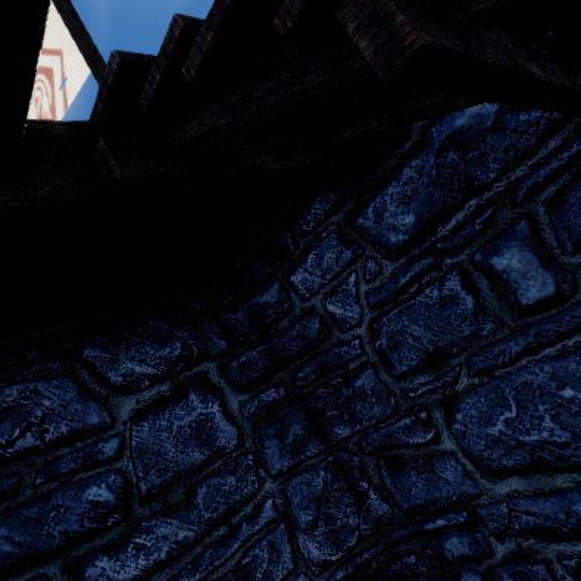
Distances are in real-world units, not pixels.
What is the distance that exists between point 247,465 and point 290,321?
44.8 inches

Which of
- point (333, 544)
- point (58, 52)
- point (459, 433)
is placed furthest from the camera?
point (58, 52)

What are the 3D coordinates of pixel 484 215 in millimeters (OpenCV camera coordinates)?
(1056, -400, 2565)

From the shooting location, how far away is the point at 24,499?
97.6 inches

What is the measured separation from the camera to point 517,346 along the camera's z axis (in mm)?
2589

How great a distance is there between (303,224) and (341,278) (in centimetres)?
50

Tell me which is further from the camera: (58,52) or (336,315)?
(58,52)

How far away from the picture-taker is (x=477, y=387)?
2.80m

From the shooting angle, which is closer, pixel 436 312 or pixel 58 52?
pixel 436 312

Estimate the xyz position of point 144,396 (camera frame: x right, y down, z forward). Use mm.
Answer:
(-975, 720, 3143)

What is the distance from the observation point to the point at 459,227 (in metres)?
2.67

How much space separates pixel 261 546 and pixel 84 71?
22.2 ft

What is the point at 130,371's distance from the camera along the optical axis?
318 cm

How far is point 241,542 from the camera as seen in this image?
298 cm

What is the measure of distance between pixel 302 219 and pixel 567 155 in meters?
1.72

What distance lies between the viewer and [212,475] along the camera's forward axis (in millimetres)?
3109

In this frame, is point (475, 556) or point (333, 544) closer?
point (475, 556)

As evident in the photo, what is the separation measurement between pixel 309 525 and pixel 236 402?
103 cm

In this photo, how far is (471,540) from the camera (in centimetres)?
306

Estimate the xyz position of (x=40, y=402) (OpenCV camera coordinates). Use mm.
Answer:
(-1477, 669, 2775)

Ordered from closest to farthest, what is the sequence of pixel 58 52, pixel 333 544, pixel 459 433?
pixel 459 433 < pixel 333 544 < pixel 58 52

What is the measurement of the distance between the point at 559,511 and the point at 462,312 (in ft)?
4.14

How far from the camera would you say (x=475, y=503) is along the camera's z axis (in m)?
2.98
